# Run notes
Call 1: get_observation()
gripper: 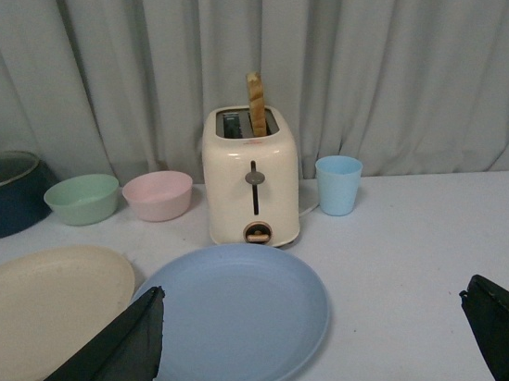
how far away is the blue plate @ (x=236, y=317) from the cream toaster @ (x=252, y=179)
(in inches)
6.6 inches
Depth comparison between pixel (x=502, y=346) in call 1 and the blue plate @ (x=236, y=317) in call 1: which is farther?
The blue plate @ (x=236, y=317) in call 1
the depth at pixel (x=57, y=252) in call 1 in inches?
21.1 inches
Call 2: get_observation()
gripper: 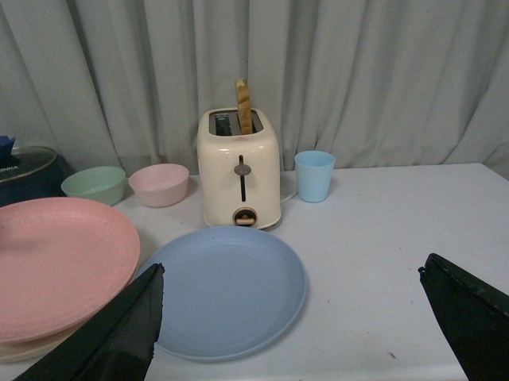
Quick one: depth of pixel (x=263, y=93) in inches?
24.1 inches
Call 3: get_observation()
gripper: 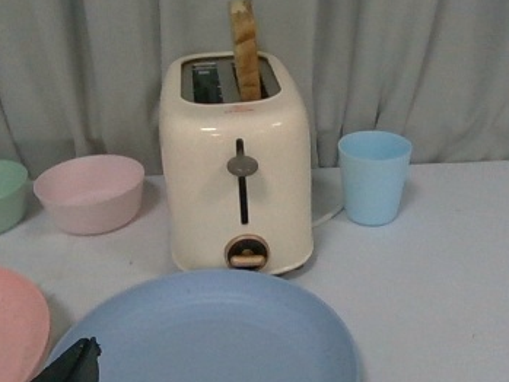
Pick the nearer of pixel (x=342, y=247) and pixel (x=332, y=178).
Pixel (x=342, y=247)
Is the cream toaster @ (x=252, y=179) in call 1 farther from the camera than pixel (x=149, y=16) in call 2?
Nope
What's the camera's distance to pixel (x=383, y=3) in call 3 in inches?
24.3 inches
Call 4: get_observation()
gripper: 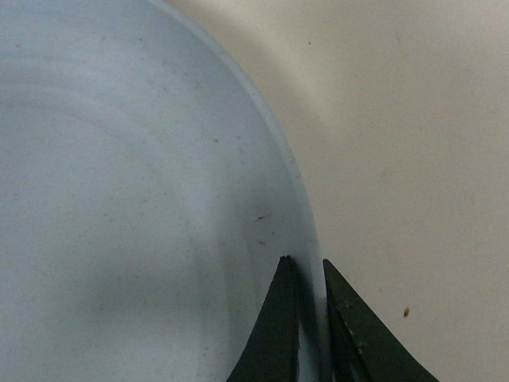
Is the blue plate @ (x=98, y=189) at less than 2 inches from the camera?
Nope
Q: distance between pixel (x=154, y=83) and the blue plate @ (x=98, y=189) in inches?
1.5 inches
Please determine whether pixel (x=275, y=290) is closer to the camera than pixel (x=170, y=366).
Yep
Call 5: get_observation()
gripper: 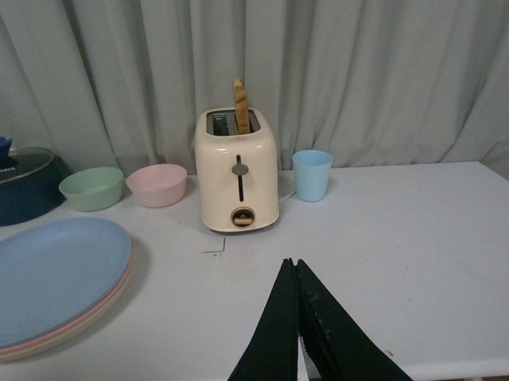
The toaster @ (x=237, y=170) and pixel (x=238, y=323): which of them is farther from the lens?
The toaster @ (x=237, y=170)
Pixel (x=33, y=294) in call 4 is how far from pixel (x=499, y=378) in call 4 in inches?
5.6 inches
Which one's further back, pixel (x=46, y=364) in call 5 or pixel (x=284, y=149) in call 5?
Pixel (x=284, y=149) in call 5
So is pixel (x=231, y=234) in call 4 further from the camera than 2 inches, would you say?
Yep
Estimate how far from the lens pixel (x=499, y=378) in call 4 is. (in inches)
4.5 inches
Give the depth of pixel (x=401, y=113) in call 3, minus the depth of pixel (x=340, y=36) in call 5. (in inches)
5.0 inches
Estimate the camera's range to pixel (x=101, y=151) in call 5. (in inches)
27.0 inches
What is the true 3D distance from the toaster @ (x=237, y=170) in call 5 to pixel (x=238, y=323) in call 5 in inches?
8.1 inches
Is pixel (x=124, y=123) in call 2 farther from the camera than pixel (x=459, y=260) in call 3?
Yep
